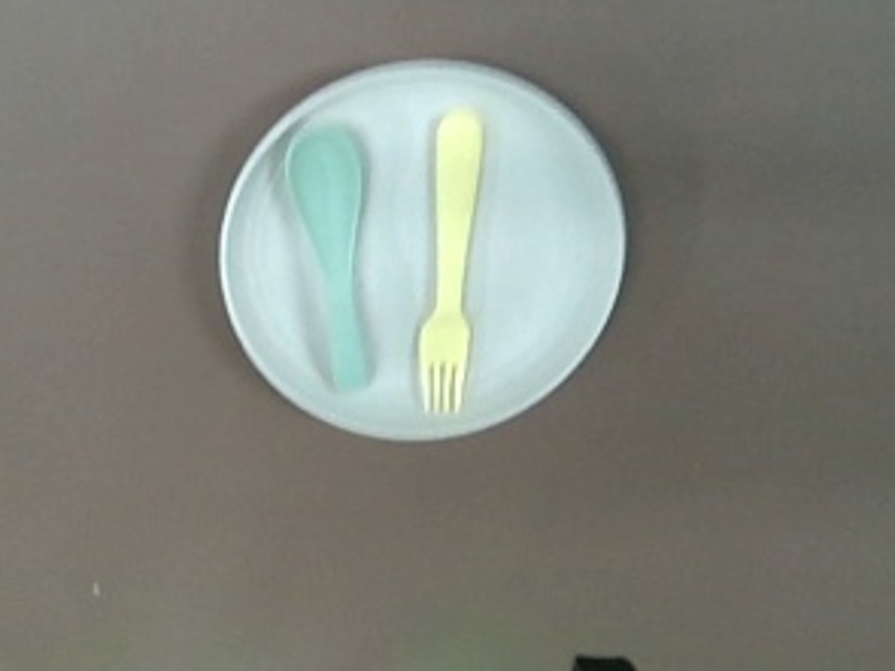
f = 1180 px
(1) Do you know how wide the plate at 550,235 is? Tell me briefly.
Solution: Approximately 20.3 cm.
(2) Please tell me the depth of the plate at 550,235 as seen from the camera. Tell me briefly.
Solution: Looks like 59.5 cm.
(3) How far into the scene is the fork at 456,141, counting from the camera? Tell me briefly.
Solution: About 57.1 cm from the camera.
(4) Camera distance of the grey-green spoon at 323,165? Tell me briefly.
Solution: Roughly 57.5 cm from the viewpoint.
